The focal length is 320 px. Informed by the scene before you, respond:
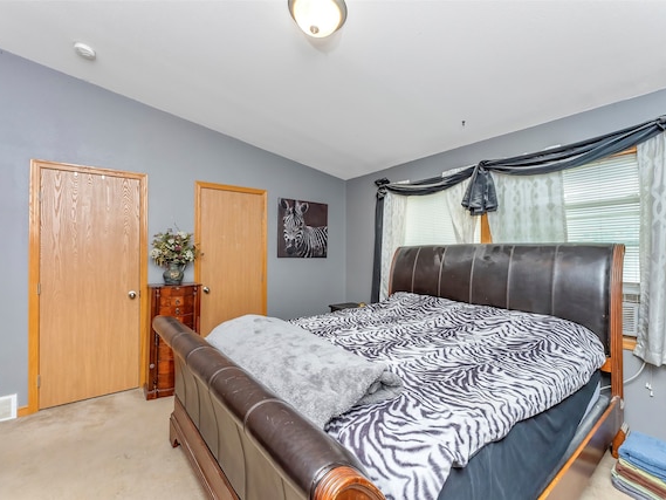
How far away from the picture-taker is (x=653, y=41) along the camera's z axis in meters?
1.67

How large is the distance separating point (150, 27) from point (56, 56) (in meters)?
1.10

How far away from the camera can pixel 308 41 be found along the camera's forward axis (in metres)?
2.04

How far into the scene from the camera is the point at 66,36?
2.35 metres

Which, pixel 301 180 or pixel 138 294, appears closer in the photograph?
pixel 138 294

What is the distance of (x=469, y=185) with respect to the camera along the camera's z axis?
9.60ft

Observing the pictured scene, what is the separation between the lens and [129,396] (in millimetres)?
2946

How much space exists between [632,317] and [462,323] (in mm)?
1220

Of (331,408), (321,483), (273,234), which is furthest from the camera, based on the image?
(273,234)

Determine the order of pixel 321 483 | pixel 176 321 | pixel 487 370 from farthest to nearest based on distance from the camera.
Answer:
pixel 176 321 > pixel 487 370 > pixel 321 483

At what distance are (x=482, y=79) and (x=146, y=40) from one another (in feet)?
7.68

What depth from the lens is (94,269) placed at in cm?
293

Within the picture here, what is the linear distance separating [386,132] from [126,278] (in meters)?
2.87

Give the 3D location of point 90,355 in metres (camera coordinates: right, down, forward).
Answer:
(-2.18, 0.95, 2.91)

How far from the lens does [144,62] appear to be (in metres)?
2.51

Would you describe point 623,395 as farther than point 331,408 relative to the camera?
Yes

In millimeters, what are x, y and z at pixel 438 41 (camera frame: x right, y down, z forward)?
(626, -1234, 1860)

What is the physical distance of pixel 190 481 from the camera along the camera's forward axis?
184 cm

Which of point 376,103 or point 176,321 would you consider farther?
point 376,103

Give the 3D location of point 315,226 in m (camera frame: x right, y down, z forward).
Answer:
(-0.23, -0.32, 4.31)

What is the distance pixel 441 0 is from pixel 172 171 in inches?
112

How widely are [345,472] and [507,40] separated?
7.27ft

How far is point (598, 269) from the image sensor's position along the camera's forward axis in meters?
2.07
